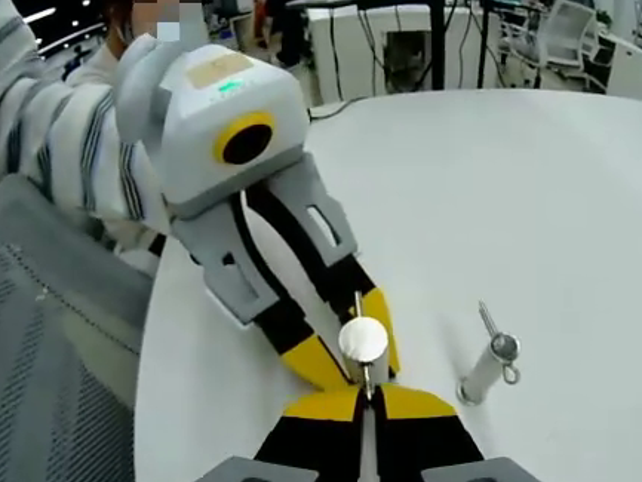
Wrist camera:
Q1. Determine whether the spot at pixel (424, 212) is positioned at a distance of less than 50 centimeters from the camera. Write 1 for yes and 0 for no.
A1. 1

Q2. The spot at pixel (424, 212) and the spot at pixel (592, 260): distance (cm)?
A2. 15.0 centimeters

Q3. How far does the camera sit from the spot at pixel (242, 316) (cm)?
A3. The camera is 14.3 centimeters from the spot at pixel (242, 316).

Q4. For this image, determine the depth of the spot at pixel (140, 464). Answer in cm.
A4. Looks like 14.1 centimeters.

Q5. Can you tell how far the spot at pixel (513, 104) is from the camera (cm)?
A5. I'd estimate 37.9 centimeters.

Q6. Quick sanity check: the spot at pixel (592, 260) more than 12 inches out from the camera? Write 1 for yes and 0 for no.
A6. 0

